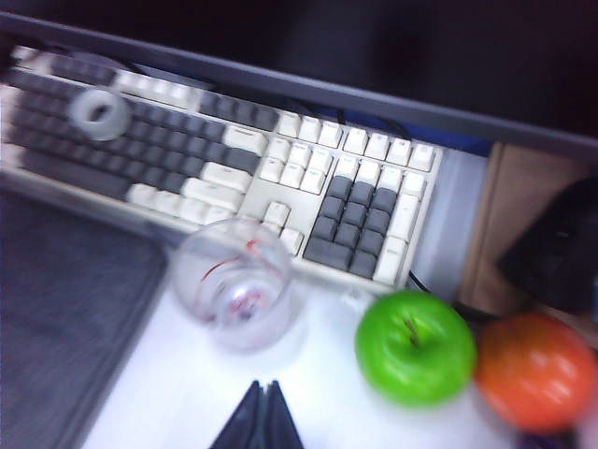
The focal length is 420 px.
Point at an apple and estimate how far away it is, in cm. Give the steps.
Pixel: (414, 343)
Endpoints: (375, 388), (454, 310)
Size in pixels = √((454 - 375)² + (388 - 310)²) = 111 px
Physical size ≈ 7.6 cm
Depth = focal length × physical size / size in pixels = 420 × 7.6 / 111 = 28.8 cm
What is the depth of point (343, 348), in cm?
34.6
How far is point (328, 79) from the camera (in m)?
0.230
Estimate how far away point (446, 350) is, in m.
0.276
